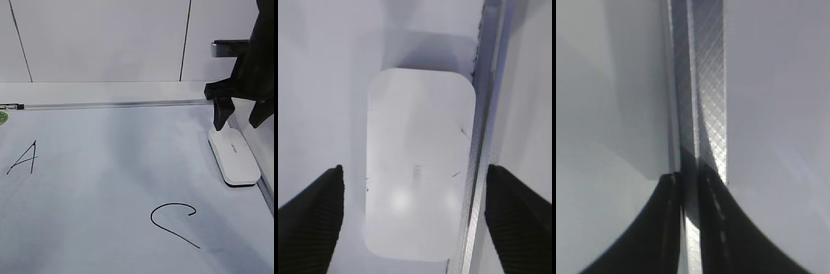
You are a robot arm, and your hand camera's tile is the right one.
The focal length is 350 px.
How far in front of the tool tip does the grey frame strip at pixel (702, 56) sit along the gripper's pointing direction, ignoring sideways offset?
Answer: 0.7 centimetres.
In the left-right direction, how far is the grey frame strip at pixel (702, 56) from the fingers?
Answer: Right by 0.4 centimetres.
